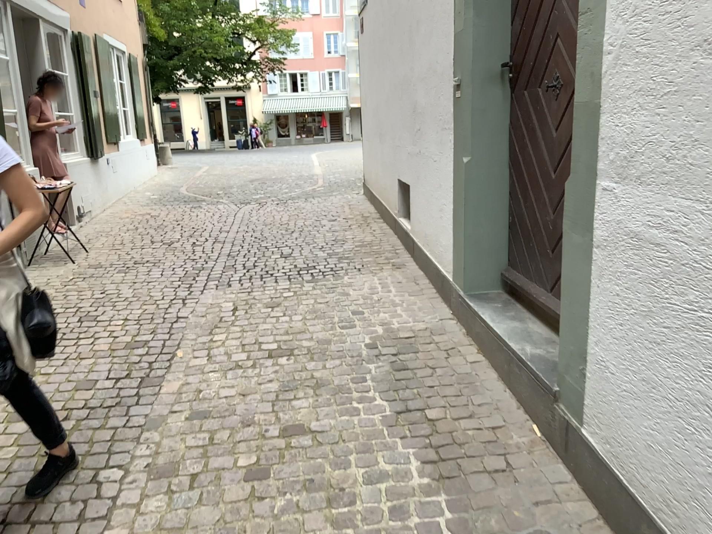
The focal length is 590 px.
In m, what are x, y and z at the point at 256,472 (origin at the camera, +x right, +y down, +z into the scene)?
(-0.36, 0.79, 2.27)

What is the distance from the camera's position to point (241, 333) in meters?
3.60

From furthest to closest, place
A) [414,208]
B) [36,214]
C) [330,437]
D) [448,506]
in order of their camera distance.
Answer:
1. [414,208]
2. [330,437]
3. [448,506]
4. [36,214]

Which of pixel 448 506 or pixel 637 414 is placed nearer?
pixel 637 414

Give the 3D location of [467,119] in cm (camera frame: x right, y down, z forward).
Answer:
(66, -83, 332)

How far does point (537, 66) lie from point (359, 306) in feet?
6.04

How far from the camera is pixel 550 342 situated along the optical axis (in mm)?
2619

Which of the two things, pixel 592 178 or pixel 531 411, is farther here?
pixel 531 411

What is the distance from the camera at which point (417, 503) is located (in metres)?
2.05

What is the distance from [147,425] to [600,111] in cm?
222

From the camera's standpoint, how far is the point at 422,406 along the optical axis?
267 centimetres

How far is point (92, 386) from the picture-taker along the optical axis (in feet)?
10.0

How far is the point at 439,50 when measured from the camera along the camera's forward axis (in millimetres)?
3729

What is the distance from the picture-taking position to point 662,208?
1531 millimetres

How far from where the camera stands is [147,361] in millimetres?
3303

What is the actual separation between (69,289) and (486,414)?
138 inches

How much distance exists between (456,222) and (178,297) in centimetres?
213

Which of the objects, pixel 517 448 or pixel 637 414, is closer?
pixel 637 414

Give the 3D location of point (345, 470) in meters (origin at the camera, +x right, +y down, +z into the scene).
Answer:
(-0.02, 0.77, 2.25)

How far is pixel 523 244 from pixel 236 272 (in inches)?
98.1

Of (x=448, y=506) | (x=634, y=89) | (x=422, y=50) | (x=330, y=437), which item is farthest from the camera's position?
(x=422, y=50)

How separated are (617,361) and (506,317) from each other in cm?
124

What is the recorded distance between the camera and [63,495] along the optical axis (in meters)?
2.22
